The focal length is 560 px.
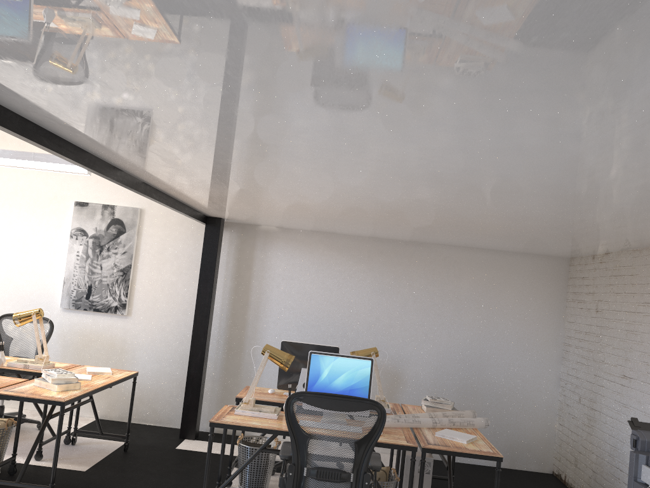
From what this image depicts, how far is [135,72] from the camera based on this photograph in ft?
5.78

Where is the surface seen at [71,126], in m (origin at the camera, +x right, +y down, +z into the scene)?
(-1.16, -0.57, 2.57)

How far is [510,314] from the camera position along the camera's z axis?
6.04 m

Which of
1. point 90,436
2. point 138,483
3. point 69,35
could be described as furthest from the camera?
point 90,436

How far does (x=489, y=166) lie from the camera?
8.04 ft

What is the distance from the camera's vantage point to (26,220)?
629 centimetres

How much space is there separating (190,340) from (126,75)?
4678mm

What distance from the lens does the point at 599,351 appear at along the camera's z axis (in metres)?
5.15

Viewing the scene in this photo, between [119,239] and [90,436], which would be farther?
[119,239]

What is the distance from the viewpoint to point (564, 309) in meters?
6.02

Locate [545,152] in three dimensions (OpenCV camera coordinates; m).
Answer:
(0.84, -0.38, 2.15)

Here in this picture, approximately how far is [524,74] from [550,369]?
520 cm

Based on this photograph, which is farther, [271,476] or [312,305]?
[312,305]

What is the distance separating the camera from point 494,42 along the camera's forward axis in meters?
1.30

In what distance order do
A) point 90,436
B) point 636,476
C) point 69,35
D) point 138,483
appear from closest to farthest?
1. point 69,35
2. point 636,476
3. point 138,483
4. point 90,436

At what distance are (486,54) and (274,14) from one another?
52 centimetres

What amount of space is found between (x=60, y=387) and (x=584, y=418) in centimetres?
457

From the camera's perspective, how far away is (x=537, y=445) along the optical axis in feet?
19.5

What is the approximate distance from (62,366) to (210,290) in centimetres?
153

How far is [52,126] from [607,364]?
4708 millimetres

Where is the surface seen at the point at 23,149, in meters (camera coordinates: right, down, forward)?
(-3.40, -1.16, 6.35)

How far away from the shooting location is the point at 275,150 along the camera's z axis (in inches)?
103

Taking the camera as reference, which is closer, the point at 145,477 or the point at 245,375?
the point at 145,477
